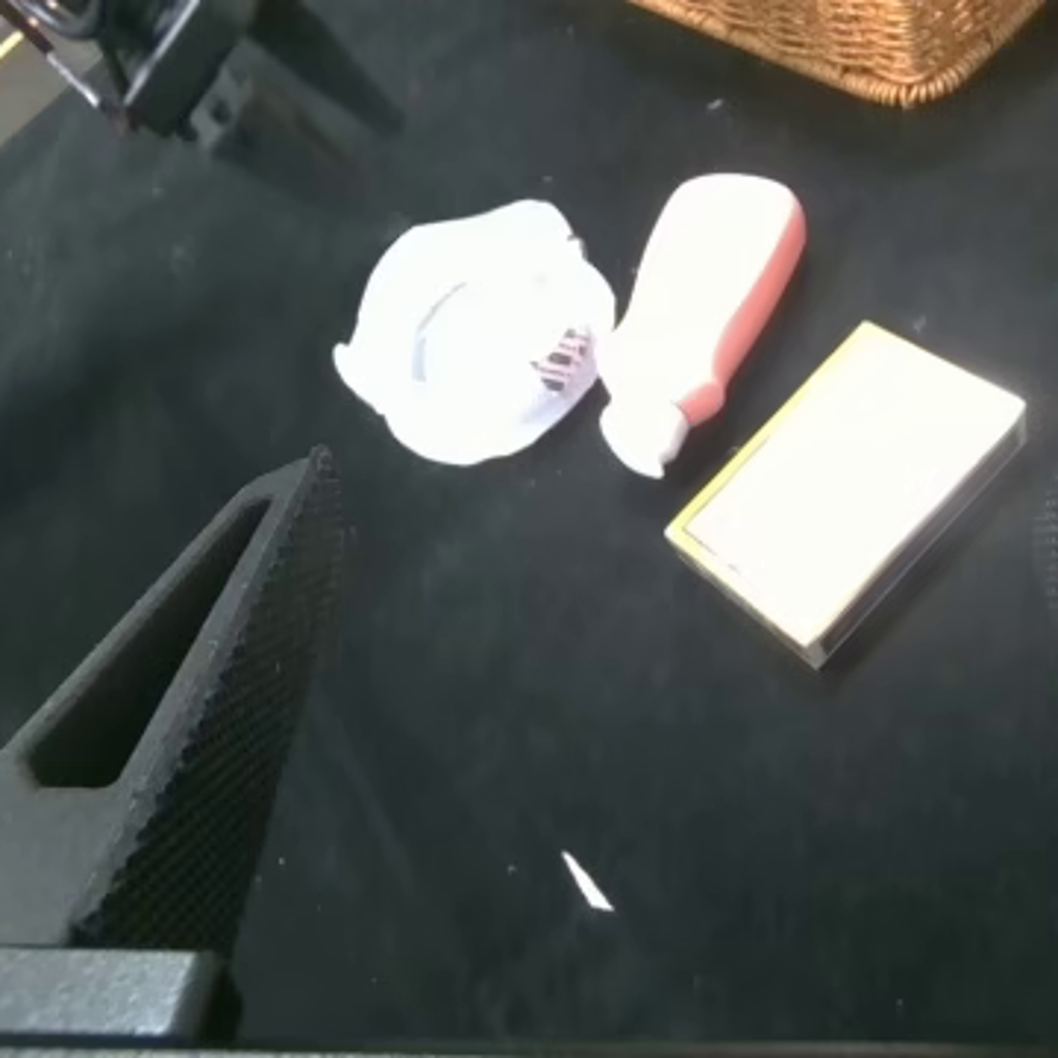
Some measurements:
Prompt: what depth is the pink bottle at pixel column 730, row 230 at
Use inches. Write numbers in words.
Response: thirteen inches

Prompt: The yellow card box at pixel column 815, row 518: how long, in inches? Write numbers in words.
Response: four inches

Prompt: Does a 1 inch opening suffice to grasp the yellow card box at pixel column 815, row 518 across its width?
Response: no

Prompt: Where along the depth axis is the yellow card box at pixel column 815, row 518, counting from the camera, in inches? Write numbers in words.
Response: eleven inches

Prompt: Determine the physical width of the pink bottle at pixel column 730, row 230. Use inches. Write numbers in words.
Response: two inches

